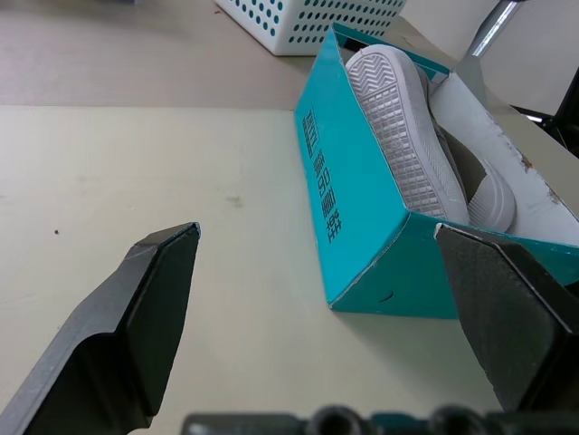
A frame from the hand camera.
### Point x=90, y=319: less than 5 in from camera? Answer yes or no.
Yes

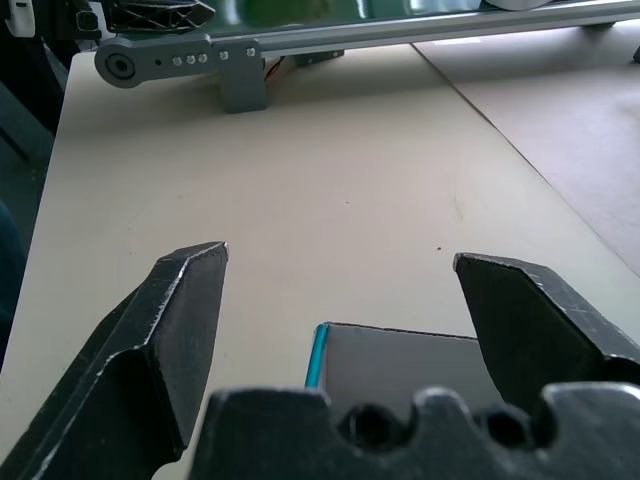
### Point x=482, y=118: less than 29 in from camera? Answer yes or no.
Yes

